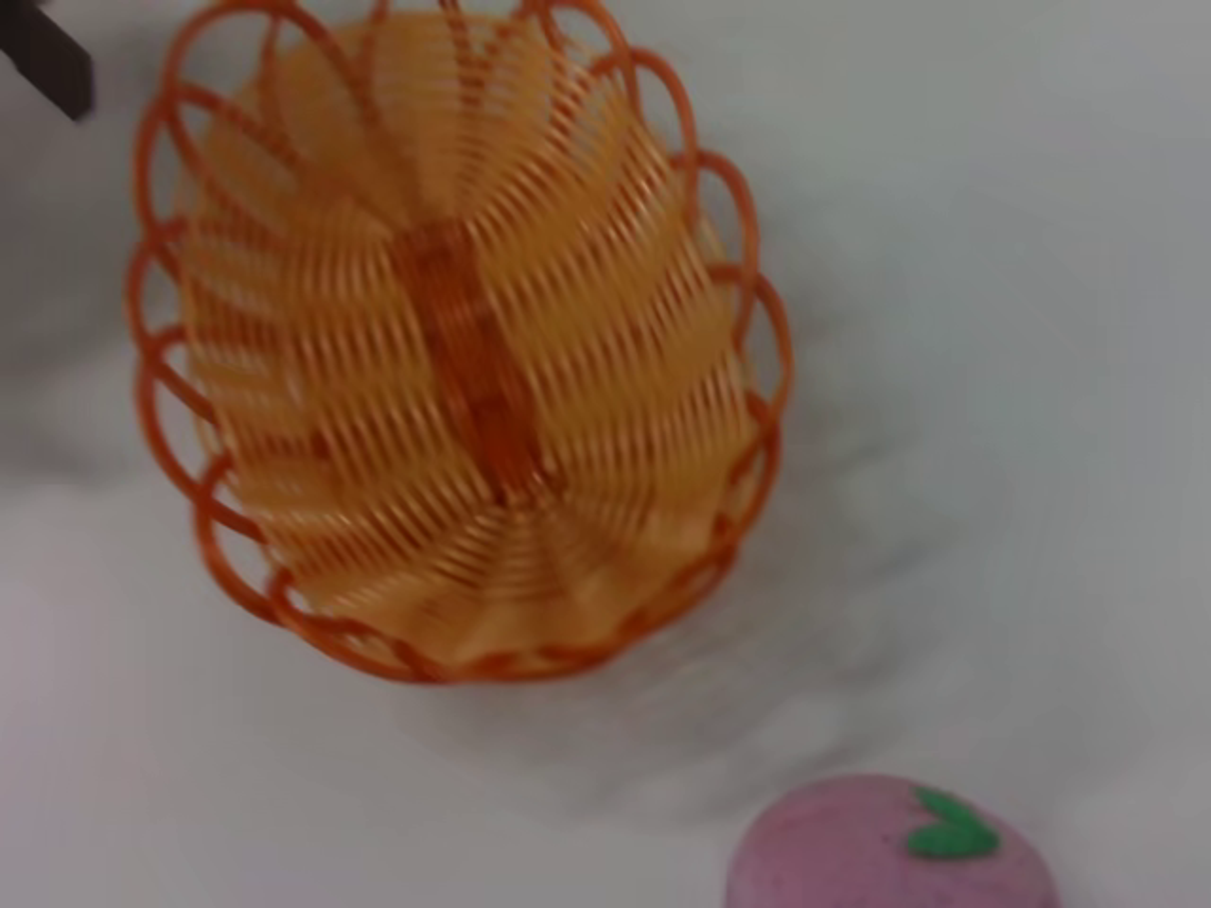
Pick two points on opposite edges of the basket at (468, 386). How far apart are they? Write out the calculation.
Physical size ≈ 13.8 cm
Opposite edges: (137, 341), (789, 341)
Size in the image = 789 − 137 = 652 px
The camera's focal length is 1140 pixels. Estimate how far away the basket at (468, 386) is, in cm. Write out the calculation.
Distance from the camera = focal length × physical size ÷ size in the image = 1140 × 13.8 ÷ 652 = 24.1 cm
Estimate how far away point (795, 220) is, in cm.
28.0
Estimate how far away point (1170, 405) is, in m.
0.254
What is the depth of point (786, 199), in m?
0.283
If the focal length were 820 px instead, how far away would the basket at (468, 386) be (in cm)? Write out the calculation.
Distance from the camera = focal length × physical size ÷ size in the image = 820 × 13.8 ÷ 652 = 17.4 cm
